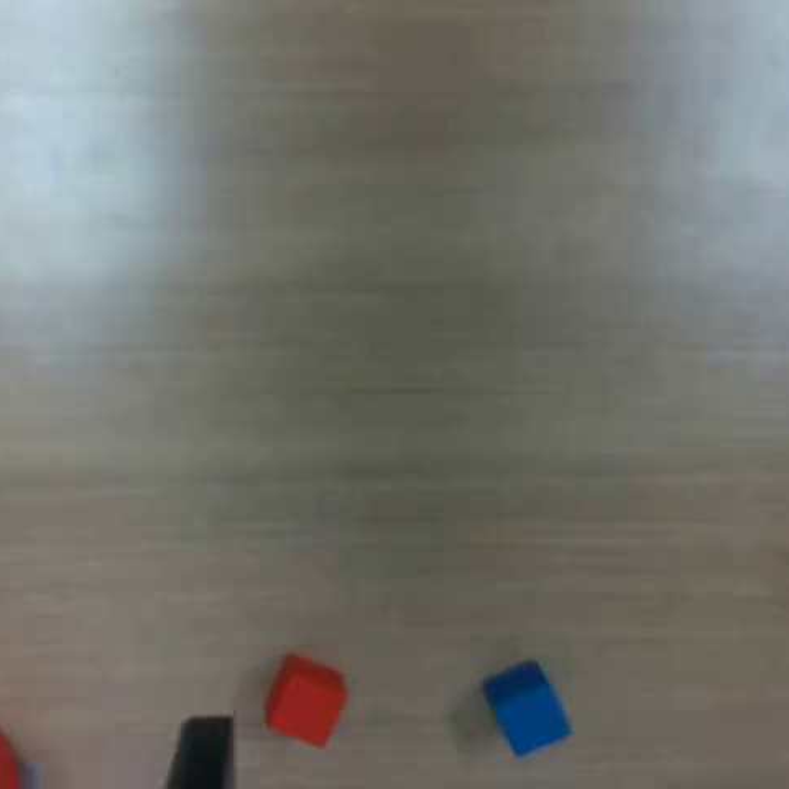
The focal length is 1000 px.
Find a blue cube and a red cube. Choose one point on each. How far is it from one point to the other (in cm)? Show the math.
Blue cube: at (521, 697), depth ≈ 41.9 cm
Red cube: at (306, 699), depth ≈ 41.0 cm
Offset in the image plane ≈ 8.9 cm
Depth offset = 41.9 - 41.0 = 0.9 cm
Distance = √(offset in the image plane² + depth offset²) = √(8.9² + 0.9²) = 8.9 cm
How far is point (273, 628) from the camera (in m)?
0.434
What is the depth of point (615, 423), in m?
0.437
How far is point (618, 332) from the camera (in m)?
0.433
